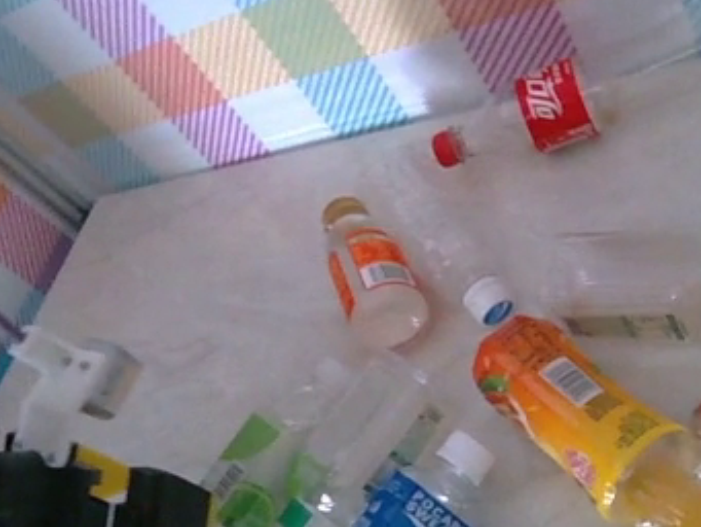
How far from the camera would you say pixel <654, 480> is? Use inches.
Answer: I'd estimate 15.9 in.
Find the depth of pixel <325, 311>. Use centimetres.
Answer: It's roughly 68.3 cm from the lens.
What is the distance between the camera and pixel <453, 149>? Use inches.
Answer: I'd estimate 25.9 in.
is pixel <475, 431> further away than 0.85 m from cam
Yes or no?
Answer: No
